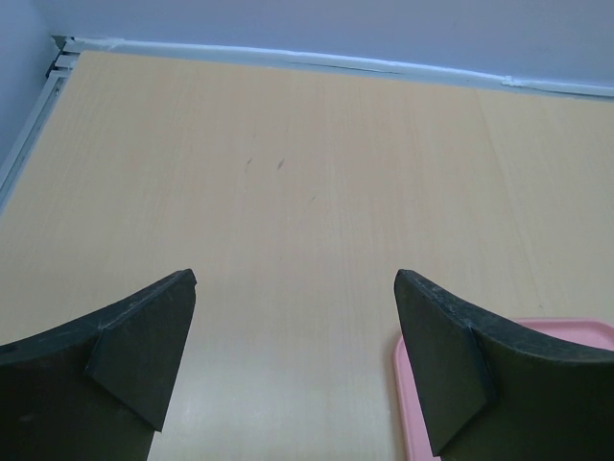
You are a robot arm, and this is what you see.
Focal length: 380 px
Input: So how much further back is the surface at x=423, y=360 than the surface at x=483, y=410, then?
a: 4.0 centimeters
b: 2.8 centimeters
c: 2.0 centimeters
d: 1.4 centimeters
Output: a
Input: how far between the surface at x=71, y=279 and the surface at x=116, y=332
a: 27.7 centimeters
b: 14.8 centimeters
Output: a
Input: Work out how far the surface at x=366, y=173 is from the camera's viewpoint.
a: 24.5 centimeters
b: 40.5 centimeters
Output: b
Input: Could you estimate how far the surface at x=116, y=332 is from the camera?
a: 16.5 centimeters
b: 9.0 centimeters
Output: b
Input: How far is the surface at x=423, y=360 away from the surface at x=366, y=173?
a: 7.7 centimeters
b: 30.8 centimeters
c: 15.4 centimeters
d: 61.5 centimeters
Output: b
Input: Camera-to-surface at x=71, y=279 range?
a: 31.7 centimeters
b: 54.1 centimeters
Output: a
